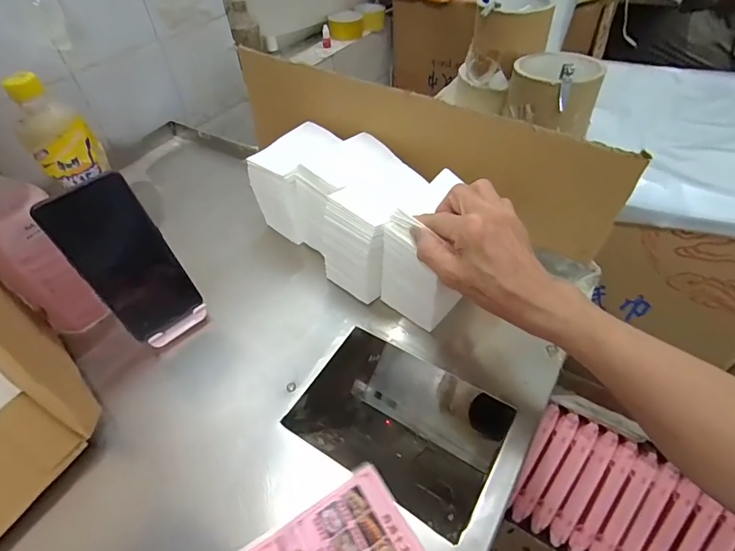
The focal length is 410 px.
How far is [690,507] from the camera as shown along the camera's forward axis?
1.148 feet

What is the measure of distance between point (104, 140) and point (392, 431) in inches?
23.94

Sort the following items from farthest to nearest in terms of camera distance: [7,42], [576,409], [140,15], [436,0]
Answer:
[436,0] > [140,15] > [7,42] > [576,409]

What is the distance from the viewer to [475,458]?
49.9cm

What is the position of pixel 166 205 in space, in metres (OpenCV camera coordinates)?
(-0.302, -0.105, 0.608)

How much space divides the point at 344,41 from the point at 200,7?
1.599 feet

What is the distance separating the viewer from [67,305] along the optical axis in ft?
1.39

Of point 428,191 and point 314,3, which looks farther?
point 314,3

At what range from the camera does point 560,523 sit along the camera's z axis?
387mm

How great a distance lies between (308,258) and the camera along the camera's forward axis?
52.7 centimetres

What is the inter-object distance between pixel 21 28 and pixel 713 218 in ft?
2.76

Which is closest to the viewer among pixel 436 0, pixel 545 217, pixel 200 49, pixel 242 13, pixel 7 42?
pixel 545 217

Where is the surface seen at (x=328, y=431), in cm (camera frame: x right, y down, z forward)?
(-4.1, 16.4, 43.2)

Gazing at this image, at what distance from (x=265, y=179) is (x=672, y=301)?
20.89 inches

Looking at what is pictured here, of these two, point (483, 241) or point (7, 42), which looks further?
point (7, 42)

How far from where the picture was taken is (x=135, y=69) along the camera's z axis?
64.1cm

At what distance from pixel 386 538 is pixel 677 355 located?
242 millimetres

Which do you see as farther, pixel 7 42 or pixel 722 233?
pixel 7 42

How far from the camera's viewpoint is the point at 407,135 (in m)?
0.46

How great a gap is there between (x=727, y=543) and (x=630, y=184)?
1.000ft

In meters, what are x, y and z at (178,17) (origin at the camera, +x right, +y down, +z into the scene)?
(-0.312, -0.424, 0.668)

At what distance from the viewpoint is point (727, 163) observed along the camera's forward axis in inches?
19.51

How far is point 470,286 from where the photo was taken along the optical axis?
12.68 inches
